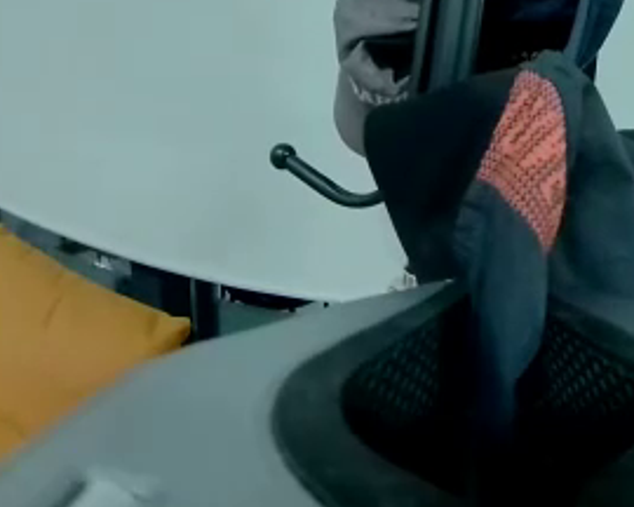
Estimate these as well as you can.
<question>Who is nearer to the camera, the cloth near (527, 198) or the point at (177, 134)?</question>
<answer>The cloth near (527, 198).</answer>
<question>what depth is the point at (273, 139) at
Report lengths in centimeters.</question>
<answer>Around 61.6 centimeters.</answer>
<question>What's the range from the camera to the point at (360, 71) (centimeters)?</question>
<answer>Around 23.8 centimeters.</answer>
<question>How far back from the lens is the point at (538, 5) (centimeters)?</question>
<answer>Around 16.1 centimeters.</answer>
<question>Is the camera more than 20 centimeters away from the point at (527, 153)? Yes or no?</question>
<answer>No.</answer>
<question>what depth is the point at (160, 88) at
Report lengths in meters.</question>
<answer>Around 0.646 meters.</answer>
